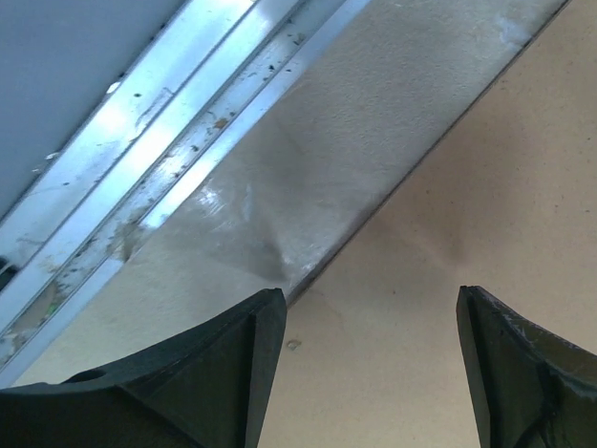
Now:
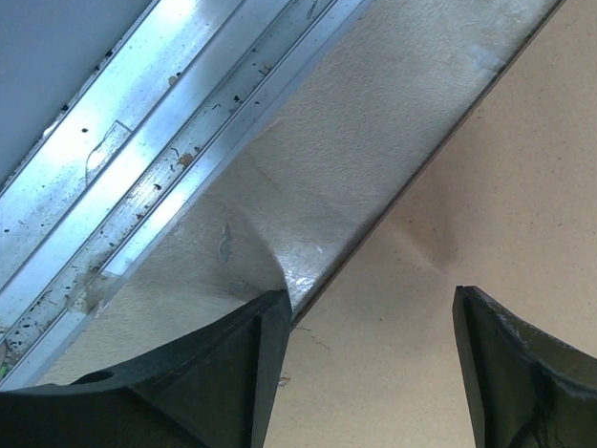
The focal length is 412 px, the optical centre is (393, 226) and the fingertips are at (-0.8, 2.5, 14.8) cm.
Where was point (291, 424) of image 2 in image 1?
[299, 392]
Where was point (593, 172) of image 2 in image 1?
out of view
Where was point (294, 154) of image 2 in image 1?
[318, 117]
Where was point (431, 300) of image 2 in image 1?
[446, 277]
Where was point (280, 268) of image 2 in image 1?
[298, 231]
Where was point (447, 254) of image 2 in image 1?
[465, 230]
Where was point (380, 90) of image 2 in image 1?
[404, 59]
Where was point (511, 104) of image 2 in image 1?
[537, 77]
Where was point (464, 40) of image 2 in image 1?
[491, 12]
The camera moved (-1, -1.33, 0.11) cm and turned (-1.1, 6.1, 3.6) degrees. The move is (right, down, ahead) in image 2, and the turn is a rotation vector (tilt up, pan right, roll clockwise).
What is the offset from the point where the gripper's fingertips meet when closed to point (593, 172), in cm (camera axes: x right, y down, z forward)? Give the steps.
Same point in image 1: out of view, so can't triangulate
Depth ≈ 16.8 cm
Right of the camera = (x − centre x) × depth / focal length = (593 − 393) × 16.8 / 412 = 8.2 cm
Down from the camera = (y − centre y) × depth / focal length = (172 − 226) × 16.8 / 412 = -2.2 cm
From the fingertips = (right, down, depth) − fingertips = (8.2, -2.2, 16.8) − (-0.8, 2.5, 14.8) = (9.0, -4.7, 2.0) cm
Between the fingers? no
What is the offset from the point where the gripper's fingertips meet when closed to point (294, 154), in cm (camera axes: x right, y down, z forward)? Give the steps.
Same point in image 1: (318, 117)
Lens distortion: small
Without the rotation = (318, 117) rotated by (1.1, -6.1, -3.6) degrees = (264, 112)
Shift in y = 112 − 154 = -42 px
Pixels from centre = 112 − 226 = -114 px
Depth = (focal length × move down − pixels from centre × move ahead) / shift = (412 × (-1.33) − (-114) × 0.11) / (-42) = (-547.96 − (-12.54)) / (-42) = -535.42 / (-42) = 12.7 cm
Right of the camera = (x − centre x) × depth / focal length = (294 − 393) × 12.7 / 412 = -3.1 cm
Down from the camera = (y − centre y) × depth / focal length = (154 − 226) × 12.7 / 412 = -2.2 cm
From the fingertips = (right, down, depth) − fingertips = (-3.1, -2.2, 12.7) − (-0.8, 2.5, 14.8) = (-2.3, -4.7, -2.1) cm
Between the fingers? no
